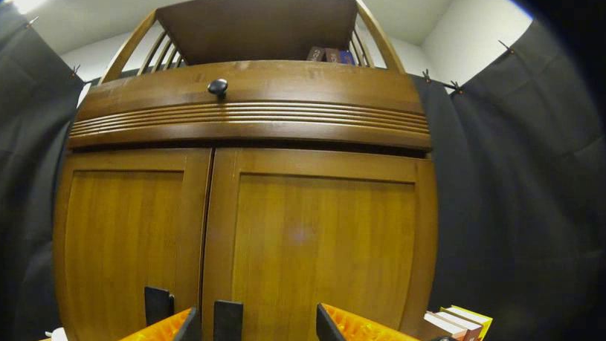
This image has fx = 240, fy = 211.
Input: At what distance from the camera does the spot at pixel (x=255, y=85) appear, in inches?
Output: ~12.2 inches.
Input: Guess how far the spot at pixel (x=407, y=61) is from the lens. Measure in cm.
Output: ~170.4 centimetres.
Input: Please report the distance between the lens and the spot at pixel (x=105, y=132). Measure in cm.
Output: ~26.7 centimetres.
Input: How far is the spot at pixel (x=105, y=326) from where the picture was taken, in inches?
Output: ~7.1 inches.
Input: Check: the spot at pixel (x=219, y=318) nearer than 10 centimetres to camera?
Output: No.
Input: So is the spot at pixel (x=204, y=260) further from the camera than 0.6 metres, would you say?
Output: No.
